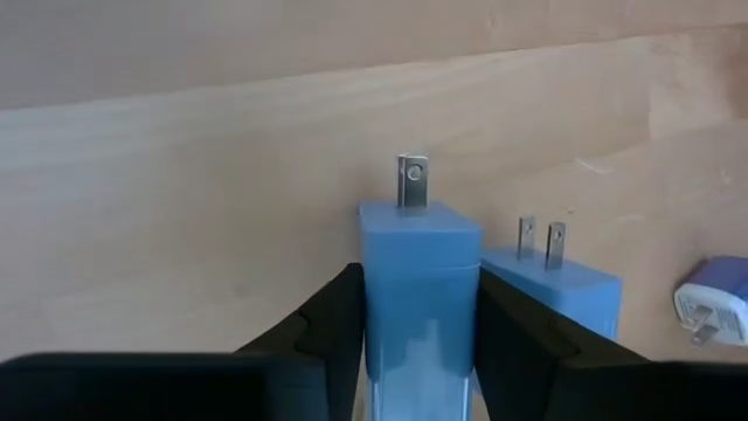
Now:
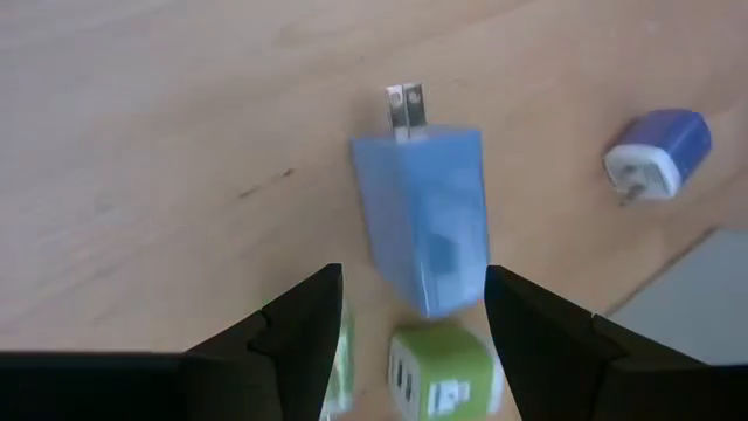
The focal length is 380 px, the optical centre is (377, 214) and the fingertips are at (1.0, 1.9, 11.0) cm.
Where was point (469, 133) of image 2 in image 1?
[607, 280]
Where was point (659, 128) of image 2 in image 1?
[734, 275]
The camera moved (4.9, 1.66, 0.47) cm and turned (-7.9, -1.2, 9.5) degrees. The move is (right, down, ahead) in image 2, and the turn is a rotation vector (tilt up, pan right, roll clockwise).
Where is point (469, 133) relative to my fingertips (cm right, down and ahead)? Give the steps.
In image 1: (607, 280)
Lens distortion: small
Corrected for the turn = (607, 280) rotated by (7.9, 1.2, -9.5) degrees = (620, 188)
Parallax in x = 620 - 469 = 151 px
Pixels from centre = 620 - 377 = 243 px
Depth = (focal length * move right - pixels from centre * move ahead) / parallax = (380 * 4.9 - 243 * 0.47) / 151 = (1862 - 114.21) / 151 = 1747.79 / 151 = 11.6 cm
Right of the camera = (x - centre x) * depth / focal length = (469 - 377) * 11.6 / 380 = 2.8 cm
Down from the camera = (y - centre y) * depth / focal length = (133 - 214) * 11.6 / 380 = -2.5 cm
Offset = (right, down, depth) - fingertips = (2.8, -2.5, 11.6) - (1.0, 1.9, 11.0) = (1.8, -4.4, 0.6) cm
If I closed now, would that point be between the fingertips? no
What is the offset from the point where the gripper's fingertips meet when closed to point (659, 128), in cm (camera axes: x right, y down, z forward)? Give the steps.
In image 1: (734, 275)
Lens distortion: small
Corrected for the turn = (734, 275) rotated by (7.9, 1.2, -9.5) degrees = (750, 162)
Parallax in x = 750 - 659 = 91 px
Pixels from centre = 750 - 377 = 373 px
Depth = (focal length * move right - pixels from centre * move ahead) / parallax = (380 * 4.9 - 373 * 0.47) / 91 = (1862 - 175.31) / 91 = 1686.69 / 91 = 18.5 cm
Right of the camera: about 14.0 cm
Down from the camera: about -4.3 cm
Offset = (right, down, depth) - fingertips = (14.0, -4.3, 18.5) - (1.0, 1.9, 11.0) = (13.0, -6.2, 7.5) cm
If I closed now, would that point be between the fingertips? no
